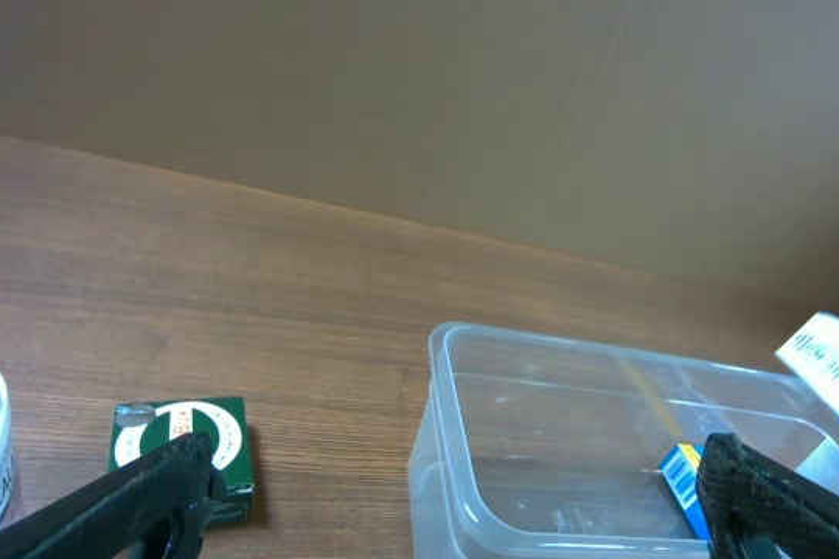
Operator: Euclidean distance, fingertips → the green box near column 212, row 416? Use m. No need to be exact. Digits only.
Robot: 0.22
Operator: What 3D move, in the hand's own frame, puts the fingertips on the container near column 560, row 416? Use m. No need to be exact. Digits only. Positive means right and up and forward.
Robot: (0.07, -0.15, 0.19)
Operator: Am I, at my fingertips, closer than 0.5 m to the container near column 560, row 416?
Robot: Yes.
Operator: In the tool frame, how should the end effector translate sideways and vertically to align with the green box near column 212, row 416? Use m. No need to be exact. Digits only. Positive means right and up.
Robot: (-0.13, -0.11)
